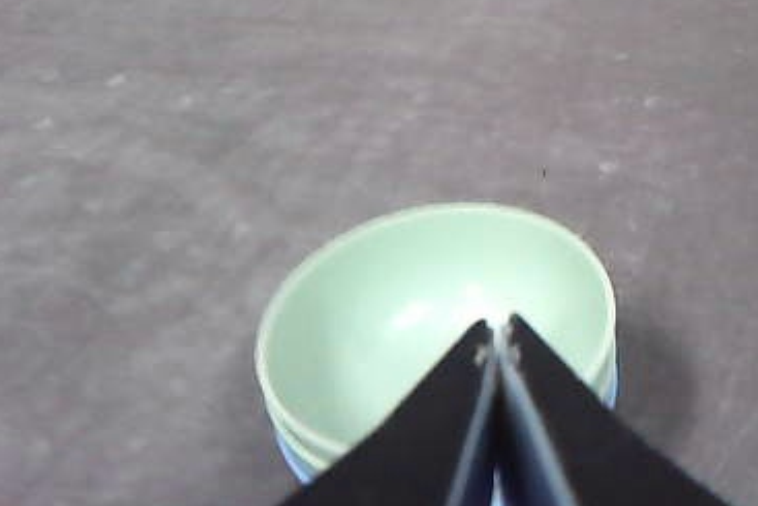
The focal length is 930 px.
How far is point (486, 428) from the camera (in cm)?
10.9
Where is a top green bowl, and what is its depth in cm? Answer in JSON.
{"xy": [422, 304], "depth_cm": 41.8}
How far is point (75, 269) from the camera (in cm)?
53.8
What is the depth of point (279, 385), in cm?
34.1
